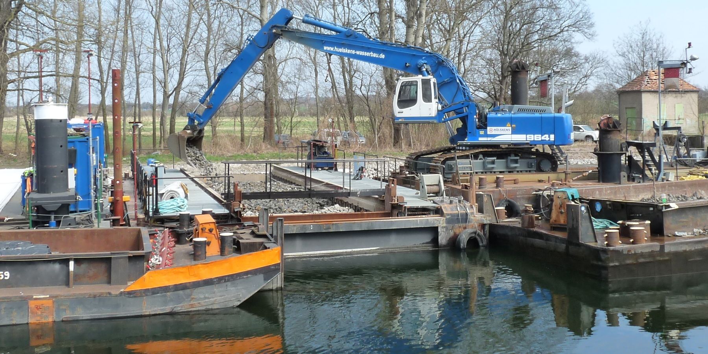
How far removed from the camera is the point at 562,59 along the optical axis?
43938 mm

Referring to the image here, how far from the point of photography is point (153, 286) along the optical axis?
9586mm

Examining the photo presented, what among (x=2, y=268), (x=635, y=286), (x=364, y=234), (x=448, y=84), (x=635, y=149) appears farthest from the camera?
(x=635, y=149)

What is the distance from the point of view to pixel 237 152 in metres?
31.5

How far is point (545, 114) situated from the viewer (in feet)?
67.7

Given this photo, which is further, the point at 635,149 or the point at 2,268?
the point at 635,149

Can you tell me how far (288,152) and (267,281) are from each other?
22067mm

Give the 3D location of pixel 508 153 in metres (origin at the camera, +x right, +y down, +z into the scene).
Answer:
(4.93, -0.76, 20.86)

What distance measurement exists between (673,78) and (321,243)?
1311 centimetres

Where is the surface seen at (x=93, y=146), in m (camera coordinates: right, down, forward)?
(-5.42, -0.63, 13.55)

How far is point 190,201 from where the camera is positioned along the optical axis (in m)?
16.2

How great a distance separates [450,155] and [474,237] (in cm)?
474

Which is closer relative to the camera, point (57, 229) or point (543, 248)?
point (57, 229)

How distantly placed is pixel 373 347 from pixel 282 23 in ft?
39.7

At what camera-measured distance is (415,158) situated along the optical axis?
21297mm

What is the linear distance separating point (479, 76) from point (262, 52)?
26.2m

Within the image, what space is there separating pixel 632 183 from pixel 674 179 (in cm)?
147

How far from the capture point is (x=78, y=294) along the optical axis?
362 inches

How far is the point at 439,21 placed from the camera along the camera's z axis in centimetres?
3928

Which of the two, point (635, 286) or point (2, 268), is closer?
point (2, 268)

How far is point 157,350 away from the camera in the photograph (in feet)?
29.2

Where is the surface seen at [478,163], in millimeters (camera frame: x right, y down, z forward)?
(3881, -411, 20359)

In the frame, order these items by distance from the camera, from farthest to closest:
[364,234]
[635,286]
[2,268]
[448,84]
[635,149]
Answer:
[635,149]
[448,84]
[364,234]
[635,286]
[2,268]
